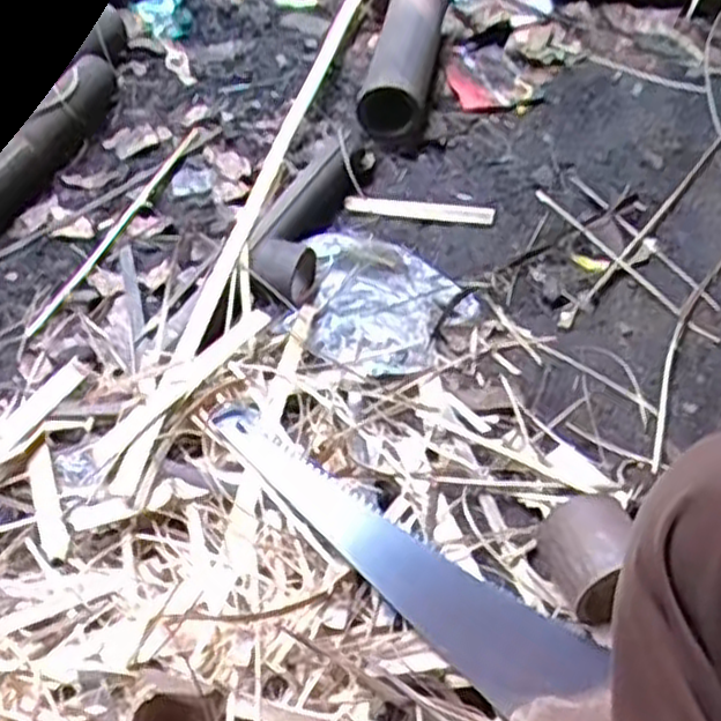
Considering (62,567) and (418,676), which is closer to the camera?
(418,676)

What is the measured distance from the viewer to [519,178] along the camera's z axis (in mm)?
1097

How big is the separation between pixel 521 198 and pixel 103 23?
25.87 inches

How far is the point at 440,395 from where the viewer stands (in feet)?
2.818

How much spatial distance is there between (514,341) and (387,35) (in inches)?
22.75

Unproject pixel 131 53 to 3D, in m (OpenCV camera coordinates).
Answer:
(-0.341, -0.456, 1.313)

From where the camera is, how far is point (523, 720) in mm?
613

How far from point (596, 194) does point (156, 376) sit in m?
0.583

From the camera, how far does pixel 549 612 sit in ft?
2.283

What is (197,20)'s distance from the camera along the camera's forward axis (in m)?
1.389

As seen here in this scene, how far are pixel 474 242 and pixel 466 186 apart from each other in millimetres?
102

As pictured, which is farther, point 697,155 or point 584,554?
point 697,155

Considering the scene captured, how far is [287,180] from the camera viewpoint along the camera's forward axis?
3.592 feet

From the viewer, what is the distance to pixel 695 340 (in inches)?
35.46

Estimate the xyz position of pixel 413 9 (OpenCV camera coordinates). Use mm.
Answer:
(75, -496, 1245)

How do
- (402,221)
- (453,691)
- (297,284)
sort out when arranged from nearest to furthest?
(453,691) → (297,284) → (402,221)

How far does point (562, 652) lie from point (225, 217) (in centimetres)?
64.8

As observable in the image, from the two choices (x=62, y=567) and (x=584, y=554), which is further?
(x=62, y=567)

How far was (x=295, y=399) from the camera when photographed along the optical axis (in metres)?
0.824

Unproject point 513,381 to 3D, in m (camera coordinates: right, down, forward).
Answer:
(0.154, 0.022, 0.872)

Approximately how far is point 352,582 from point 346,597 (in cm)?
1.3

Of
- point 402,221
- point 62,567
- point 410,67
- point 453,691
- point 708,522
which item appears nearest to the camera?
point 708,522

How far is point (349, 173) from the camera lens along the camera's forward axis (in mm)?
1068
